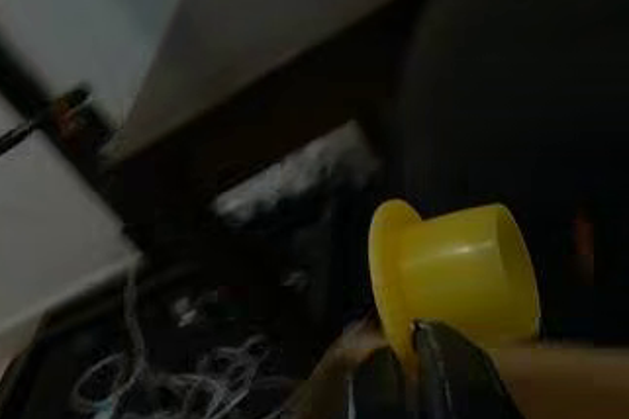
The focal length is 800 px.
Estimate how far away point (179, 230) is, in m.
0.671
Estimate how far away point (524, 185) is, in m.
0.482
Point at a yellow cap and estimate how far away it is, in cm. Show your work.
Location: (451, 267)
Edges: (373, 288), (529, 256)
Span in the image = √((529 − 373)² + (288 − 256)²) = 159 px
Physical span ≈ 2.5 cm
Depth = focal length × physical span / span in the image = 800 × 2.5 / 159 = 12.6 cm
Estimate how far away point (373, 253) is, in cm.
12.5
